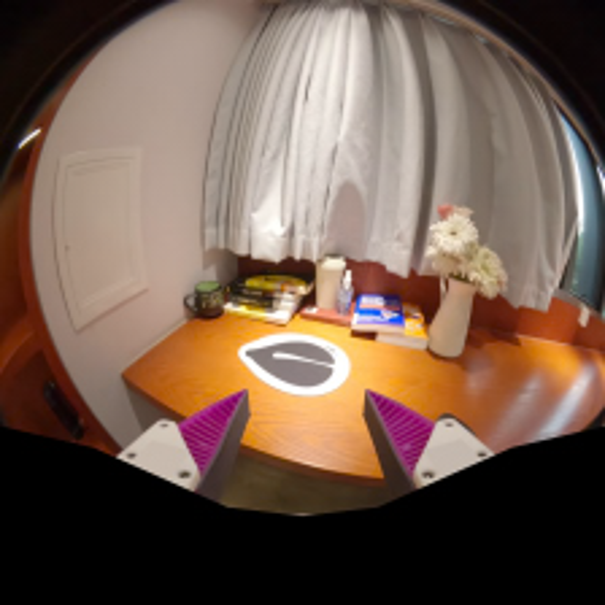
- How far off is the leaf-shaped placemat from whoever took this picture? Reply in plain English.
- Roughly 54.1 cm.
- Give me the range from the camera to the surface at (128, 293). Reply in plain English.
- Depth: 43.5 cm.
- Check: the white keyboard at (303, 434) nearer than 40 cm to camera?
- This photo doesn't show any white keyboard.
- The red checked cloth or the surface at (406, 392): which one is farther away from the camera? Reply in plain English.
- I don't see the red checked cloth anywhere in the frame.
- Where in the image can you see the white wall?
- (122, 190)
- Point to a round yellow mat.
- This photo doesn't show any round yellow mat.
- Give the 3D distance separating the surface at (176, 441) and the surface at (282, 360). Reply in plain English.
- roughly 46.5 cm
